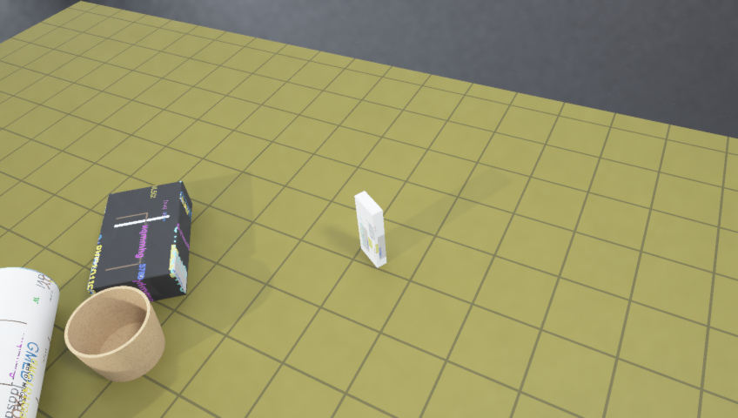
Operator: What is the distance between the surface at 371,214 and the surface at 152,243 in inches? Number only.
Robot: 6.8
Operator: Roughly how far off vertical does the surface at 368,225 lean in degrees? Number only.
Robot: 0
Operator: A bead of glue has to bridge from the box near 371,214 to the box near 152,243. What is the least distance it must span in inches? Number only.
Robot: 5.4
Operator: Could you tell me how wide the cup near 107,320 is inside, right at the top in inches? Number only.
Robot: 2.0
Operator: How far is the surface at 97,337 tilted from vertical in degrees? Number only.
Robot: 7
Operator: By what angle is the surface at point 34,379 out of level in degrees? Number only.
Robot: 88
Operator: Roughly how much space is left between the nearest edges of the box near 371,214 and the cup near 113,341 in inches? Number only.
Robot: 6.1
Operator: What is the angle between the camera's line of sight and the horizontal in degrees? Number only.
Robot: 45
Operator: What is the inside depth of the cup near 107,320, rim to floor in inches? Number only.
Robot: 1.5
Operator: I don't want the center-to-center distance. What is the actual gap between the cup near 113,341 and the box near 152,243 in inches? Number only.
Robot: 0.5
